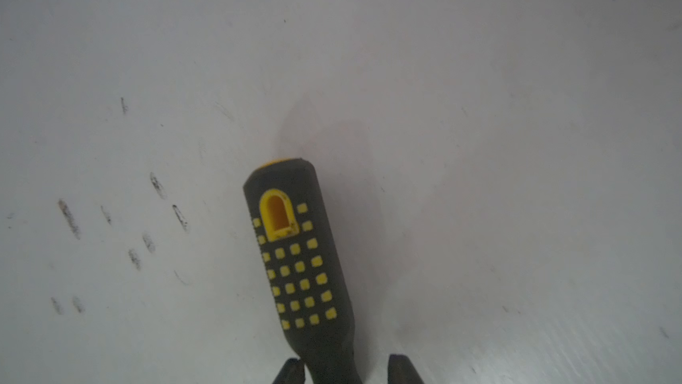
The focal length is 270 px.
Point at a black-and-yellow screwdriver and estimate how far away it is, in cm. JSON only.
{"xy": [281, 189], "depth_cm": 8.4}
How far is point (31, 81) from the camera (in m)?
0.14
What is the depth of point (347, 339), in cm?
9.0
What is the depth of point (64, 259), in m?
0.14
